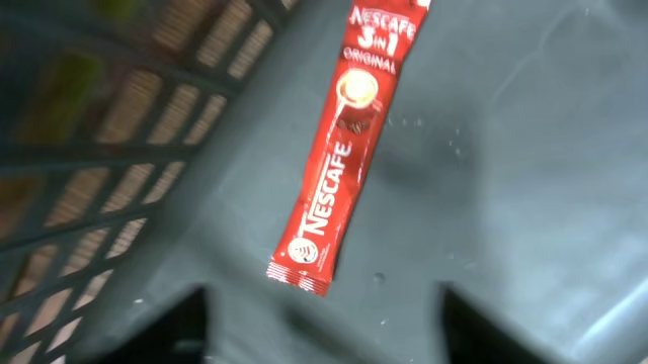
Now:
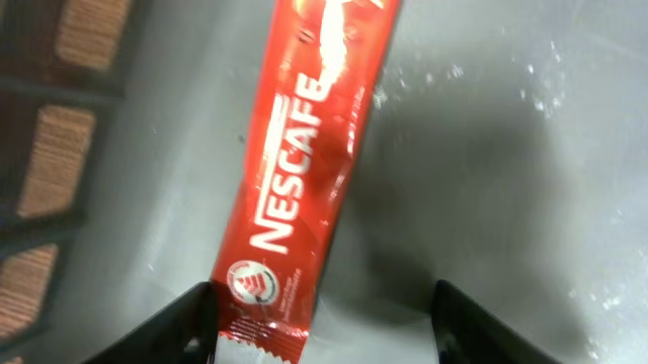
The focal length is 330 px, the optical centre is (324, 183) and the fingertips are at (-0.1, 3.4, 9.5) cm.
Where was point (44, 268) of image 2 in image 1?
[139, 179]
